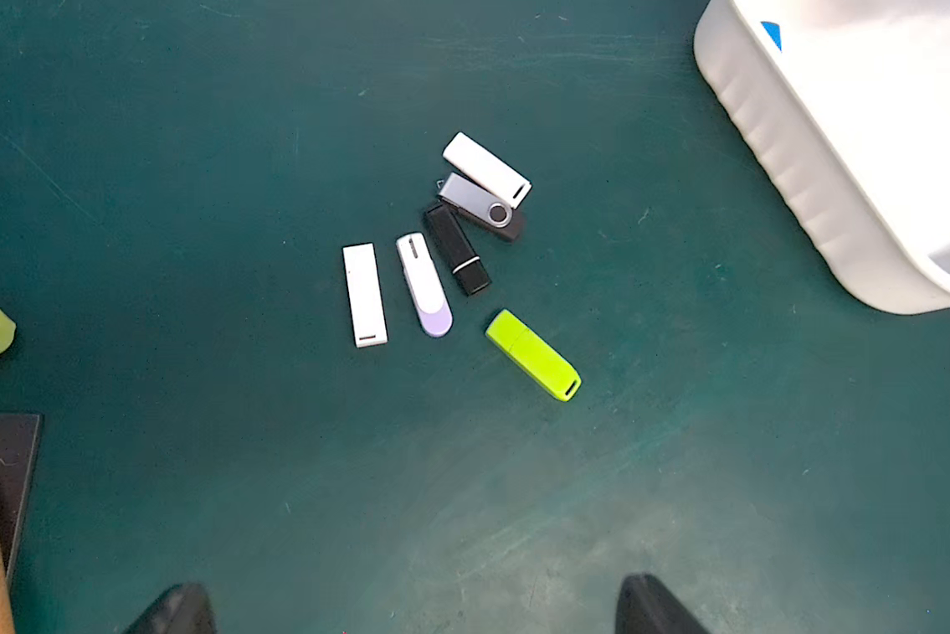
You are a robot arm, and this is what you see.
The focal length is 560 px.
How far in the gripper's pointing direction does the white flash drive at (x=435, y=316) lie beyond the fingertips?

203 millimeters.

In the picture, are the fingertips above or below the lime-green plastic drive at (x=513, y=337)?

Below.

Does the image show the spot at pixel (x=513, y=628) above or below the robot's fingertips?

Below.

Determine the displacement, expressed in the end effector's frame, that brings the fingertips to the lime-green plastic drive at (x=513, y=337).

Right: 53 millimeters, down: 98 millimeters and forward: 199 millimeters.

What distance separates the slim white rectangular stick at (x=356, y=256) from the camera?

325 millimeters.

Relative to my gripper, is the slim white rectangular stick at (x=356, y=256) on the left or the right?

Left.

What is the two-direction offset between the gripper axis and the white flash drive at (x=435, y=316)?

Right: 9 millimeters and down: 87 millimeters.

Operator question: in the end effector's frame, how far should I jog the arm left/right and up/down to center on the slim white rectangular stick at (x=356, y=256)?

Left: 36 millimeters and down: 64 millimeters.

